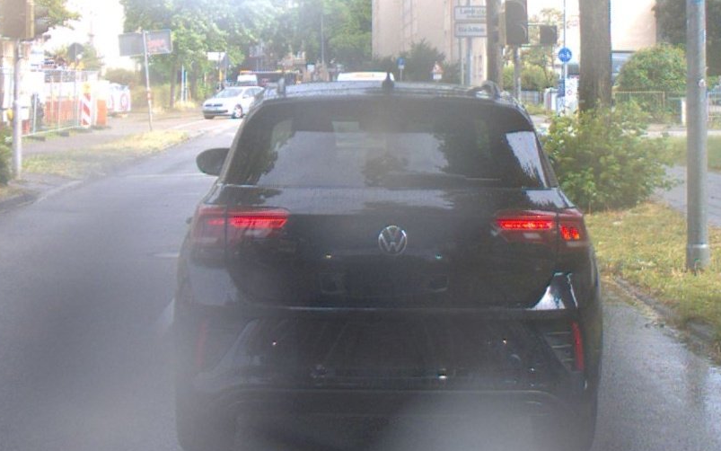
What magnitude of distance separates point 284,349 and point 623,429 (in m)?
1.31

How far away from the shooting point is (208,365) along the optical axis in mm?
5612

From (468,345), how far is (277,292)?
2.45 feet

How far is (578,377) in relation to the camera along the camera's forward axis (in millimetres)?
5521

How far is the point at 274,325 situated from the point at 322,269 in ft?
0.96

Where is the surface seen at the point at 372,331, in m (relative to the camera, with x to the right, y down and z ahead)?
(0.04, 0.38, 5.44)

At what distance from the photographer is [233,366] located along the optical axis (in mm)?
5588

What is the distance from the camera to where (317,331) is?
17.7 ft

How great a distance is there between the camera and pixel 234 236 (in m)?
5.51

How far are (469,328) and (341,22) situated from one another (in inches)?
1170

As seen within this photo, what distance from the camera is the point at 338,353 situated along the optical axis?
212 inches

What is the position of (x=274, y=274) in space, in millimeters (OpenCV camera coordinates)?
(-326, 176, 5535)

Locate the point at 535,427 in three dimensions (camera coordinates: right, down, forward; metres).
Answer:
(0.66, 0.72, 5.51)

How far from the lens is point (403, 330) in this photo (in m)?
5.40

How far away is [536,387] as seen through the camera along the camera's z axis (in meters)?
5.53

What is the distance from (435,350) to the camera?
18.0 feet

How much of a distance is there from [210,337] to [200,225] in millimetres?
403

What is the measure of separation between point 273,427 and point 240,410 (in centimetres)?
18
